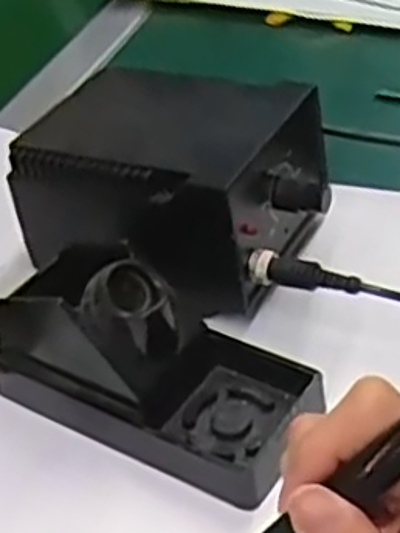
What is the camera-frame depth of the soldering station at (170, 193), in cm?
53.1
